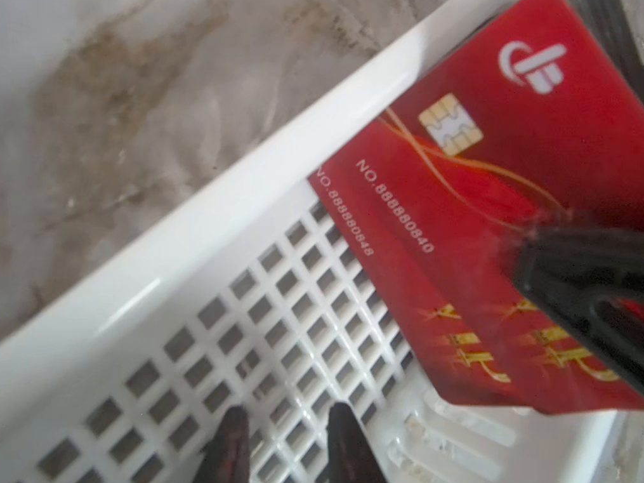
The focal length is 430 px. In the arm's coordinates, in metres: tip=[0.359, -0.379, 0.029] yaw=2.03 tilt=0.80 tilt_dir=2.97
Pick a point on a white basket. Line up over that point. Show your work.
White basket: pixel (48, 457)
Going straight down, the gripper lands at: (273, 417)
Gap right in the image: about -0.047 m
Gap up in the image: about 0.002 m
Image right, in the arm's axes = (cos(yaw), sin(yaw)) = (cos(2.03), sin(2.03)) = (-0.443, 0.896)
Image up, in the arm's axes = (-sin(yaw), cos(yaw)) = (-0.896, -0.443)
Move = gap right * image right + gap up * image up = -0.047 * (-0.443, 0.896) + 0.002 * (-0.896, -0.443) = (0.019, -0.043) m
New position = tip + move = (0.359, -0.379) + (0.019, -0.043) = (0.378, -0.422) m
Length of the move = sqrt(0.019^2 + (-0.043)^2) = 0.047 m
Lined up before moving (within 0.02 m)? 0.047 >= 0.02, so no
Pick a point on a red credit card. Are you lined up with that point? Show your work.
Red credit card: pixel (521, 139)
Going straight down, the gripper lands at: (273, 417)
Gap right in the image: about 0.020 m
Gap up in the image: about 0.055 m
Image right, in the arm's axes = (cos(yaw), sin(yaw)) = (cos(2.03), sin(2.03)) = (-0.443, 0.896)
Image up, in the arm's axes = (-sin(yaw), cos(yaw)) = (-0.896, -0.443)
Move = gap right * image right + gap up * image up = 0.020 * (-0.443, 0.896) + 0.055 * (-0.896, -0.443) = (-0.058, -0.006) m
New position = tip + move = (0.359, -0.379) + (-0.058, -0.006) = (0.301, -0.385) m
Length of the move = sqrt((-0.058)^2 + (-0.006)^2) = 0.058 m
Lined up (within 0.02 m)? 0.058 >= 0.02, so no
